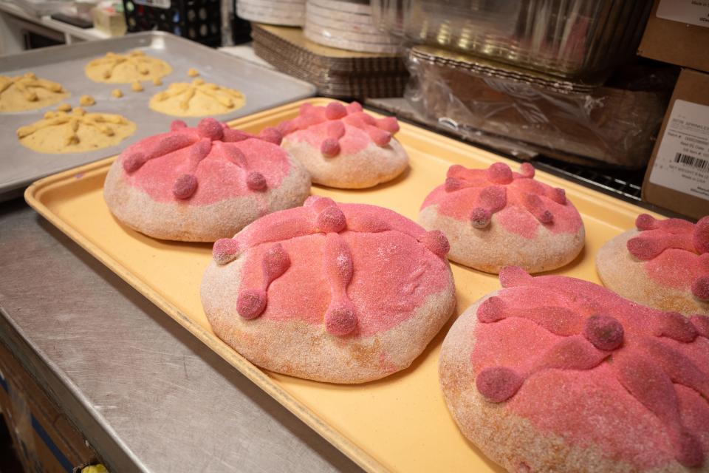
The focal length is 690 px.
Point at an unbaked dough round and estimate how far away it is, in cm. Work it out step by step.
Position in the image: (74, 131)
Edges: (17, 137), (135, 126)
Span in pixels = sqrt((135 - 17)^2 + (137 - 126)^2) = 119 px
Physical span ≈ 11.2 cm
Depth = focal length * physical span / span in pixels = 690 * 11.2 / 119 = 64.9 cm
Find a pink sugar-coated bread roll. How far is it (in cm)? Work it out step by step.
Position in the image: (330, 292)
Edges: (201, 294), (454, 287)
Span in pixels = sqrt((454 - 201)^2 + (294 - 287)^2) = 253 px
Physical span ≈ 16.4 cm
Depth = focal length * physical span / span in pixels = 690 * 16.4 / 253 = 44.7 cm
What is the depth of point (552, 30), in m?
0.573
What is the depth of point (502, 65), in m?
0.632
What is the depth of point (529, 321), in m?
0.405
